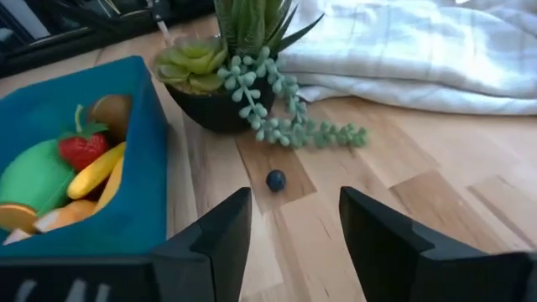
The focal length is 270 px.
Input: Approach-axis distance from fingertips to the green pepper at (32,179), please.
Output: 7.6 centimeters
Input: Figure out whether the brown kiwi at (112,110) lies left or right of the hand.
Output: left
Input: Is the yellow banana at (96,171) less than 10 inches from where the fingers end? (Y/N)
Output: Y
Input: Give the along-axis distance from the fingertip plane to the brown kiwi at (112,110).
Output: 13.0 centimeters
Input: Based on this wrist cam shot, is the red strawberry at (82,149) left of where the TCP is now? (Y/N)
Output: Y
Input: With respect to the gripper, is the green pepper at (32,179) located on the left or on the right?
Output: left
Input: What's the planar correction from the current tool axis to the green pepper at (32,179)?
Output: left by 18.4 centimeters, then down by 3.1 centimeters
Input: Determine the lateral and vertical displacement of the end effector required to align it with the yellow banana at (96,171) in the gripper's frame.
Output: left by 13.9 centimeters, then down by 2.6 centimeters
